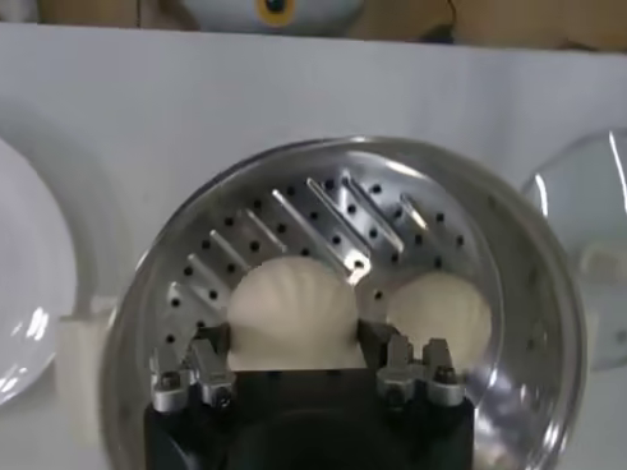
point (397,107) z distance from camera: 44.4 centimeters
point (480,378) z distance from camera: 34.4 centimeters
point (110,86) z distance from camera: 39.0 centimeters
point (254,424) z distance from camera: 13.4 centimeters
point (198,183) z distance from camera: 42.3 centimeters
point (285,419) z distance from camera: 13.6 centimeters
